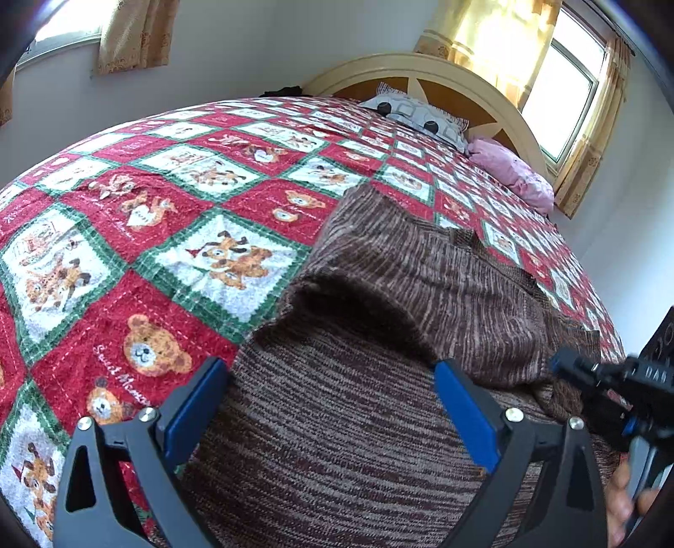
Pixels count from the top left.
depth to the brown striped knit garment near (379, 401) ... 11.8 cm
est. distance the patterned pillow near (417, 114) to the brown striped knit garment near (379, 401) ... 144.2 cm
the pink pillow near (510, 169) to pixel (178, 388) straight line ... 149.0 cm
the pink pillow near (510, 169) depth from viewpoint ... 98.5 cm
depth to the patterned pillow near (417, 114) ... 108.7 cm
